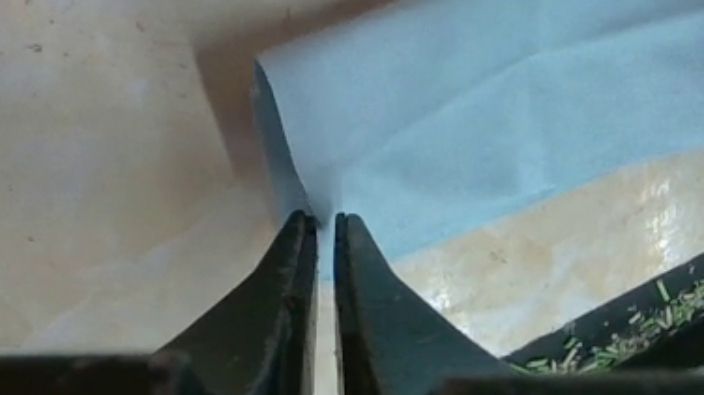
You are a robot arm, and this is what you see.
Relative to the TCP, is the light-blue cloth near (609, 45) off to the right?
yep
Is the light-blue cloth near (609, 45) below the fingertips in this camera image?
Nope.
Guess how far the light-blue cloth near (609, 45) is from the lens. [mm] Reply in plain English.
From the lens, the light-blue cloth near (609, 45) is about 169 millimetres away.
